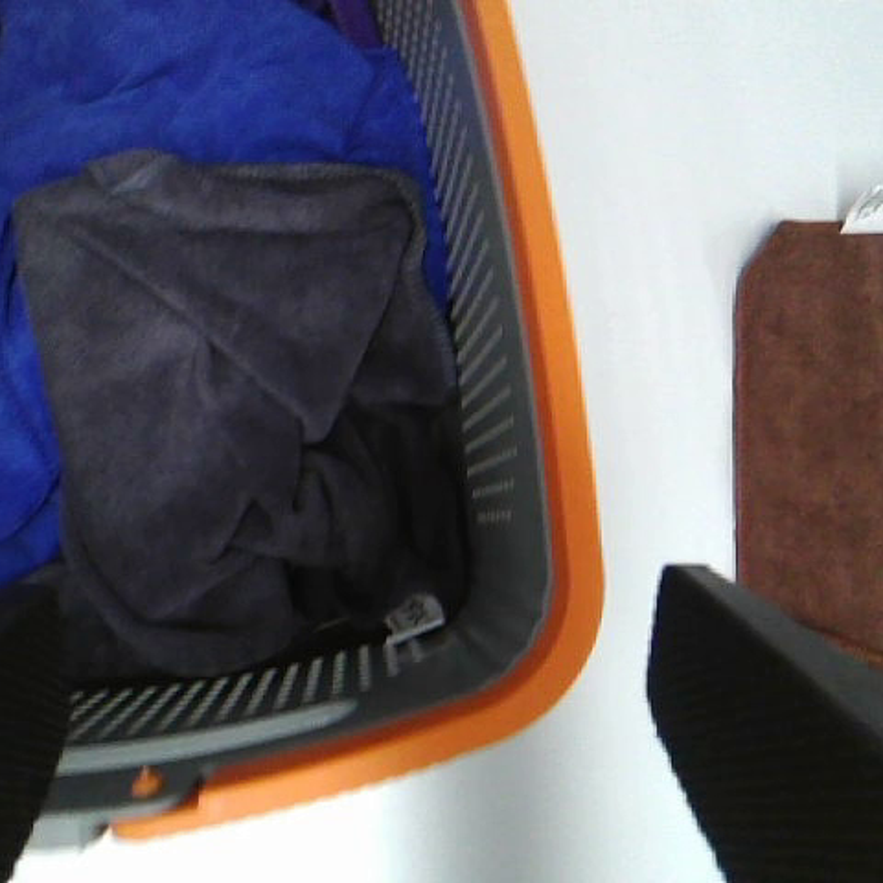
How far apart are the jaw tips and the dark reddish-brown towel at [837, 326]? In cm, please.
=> Roughly 40.7 centimeters
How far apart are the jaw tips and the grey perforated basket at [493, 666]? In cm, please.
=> Roughly 15.7 centimeters
